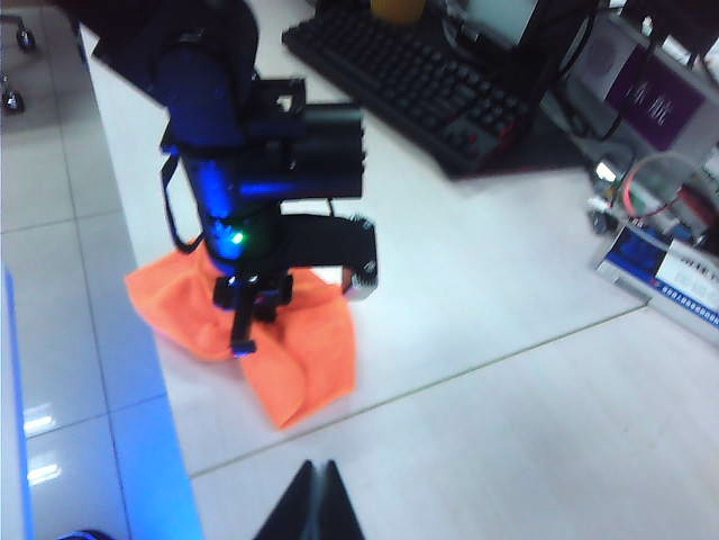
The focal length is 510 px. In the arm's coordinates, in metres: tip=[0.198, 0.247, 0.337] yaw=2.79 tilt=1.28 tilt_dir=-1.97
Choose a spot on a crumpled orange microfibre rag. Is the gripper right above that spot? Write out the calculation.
Crumpled orange microfibre rag: pixel (287, 350)
Spot straight below the gripper: below the image
Offset right in the image ≈ -0.014 m
Offset up in the image ≈ 0.195 m
Image right, in the arm's axes = (cos(yaw), sin(yaw)) = (cos(2.79), sin(2.79)) = (-0.939, 0.344)
Image up, in the arm's axes = (-sin(yaw), cos(yaw)) = (-0.344, -0.939)
Move = offset right × image right + offset up × image up = -0.014 × (-0.939, 0.344) + 0.195 × (-0.344, -0.939) = (-0.054, -0.188) m
New position = tip + move = (0.198, 0.247) + (-0.054, -0.188) = (0.144, 0.059) m
Length of the move = √((-0.054)² + (-0.188)²) = 0.196 m
Lined up (within 0.02 m)? 0.196 ≥ 0.02, so no
